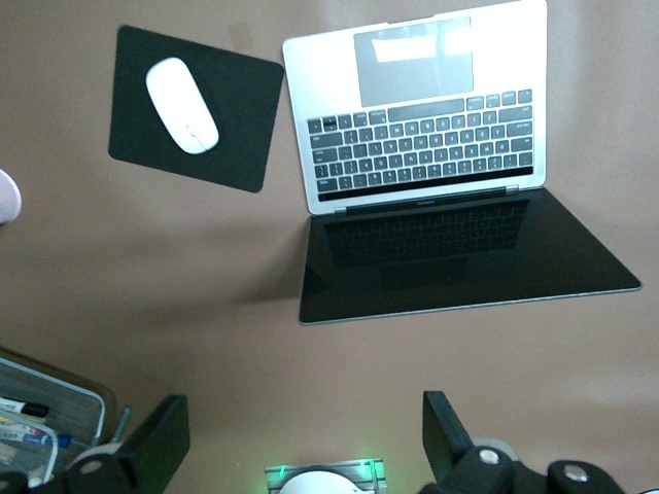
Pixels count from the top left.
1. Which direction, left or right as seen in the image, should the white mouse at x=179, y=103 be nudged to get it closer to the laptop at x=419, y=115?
right
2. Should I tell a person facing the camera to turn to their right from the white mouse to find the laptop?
no
